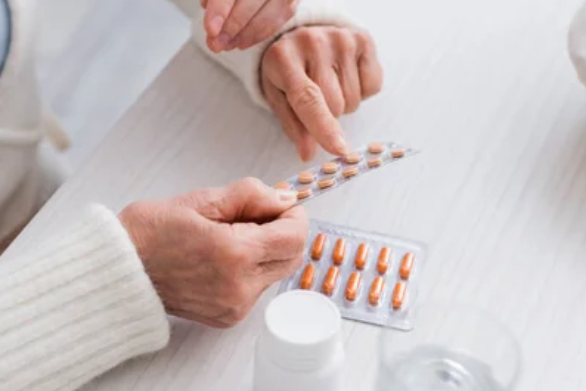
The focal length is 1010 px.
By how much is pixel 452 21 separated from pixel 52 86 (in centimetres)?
84

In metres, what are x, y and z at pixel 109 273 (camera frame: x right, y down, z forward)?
(-0.11, 0.05, 0.62)

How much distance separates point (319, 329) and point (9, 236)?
0.40m

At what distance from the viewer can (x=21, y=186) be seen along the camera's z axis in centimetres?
90

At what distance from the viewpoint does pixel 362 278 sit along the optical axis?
2.26 feet

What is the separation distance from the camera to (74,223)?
0.65 meters

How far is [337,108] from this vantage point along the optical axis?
0.78 meters

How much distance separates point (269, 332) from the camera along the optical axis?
56 centimetres

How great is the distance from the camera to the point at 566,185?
758mm

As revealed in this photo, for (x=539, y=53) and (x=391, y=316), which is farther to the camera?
(x=539, y=53)

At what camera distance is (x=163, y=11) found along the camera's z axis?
1633 mm

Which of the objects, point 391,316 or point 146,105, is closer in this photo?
point 391,316

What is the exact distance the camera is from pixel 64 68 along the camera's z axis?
5.13 feet

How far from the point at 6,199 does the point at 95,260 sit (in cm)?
28

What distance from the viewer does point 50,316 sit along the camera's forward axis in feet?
2.01

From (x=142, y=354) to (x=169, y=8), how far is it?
1.07 metres

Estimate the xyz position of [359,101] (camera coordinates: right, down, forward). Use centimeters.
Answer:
(5, -7, 79)

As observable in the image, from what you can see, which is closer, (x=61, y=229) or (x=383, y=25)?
(x=61, y=229)

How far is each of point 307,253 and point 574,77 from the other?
11.4 inches

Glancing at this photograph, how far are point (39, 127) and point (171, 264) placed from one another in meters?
0.33

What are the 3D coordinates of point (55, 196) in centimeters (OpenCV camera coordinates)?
(-17, 0, 74)
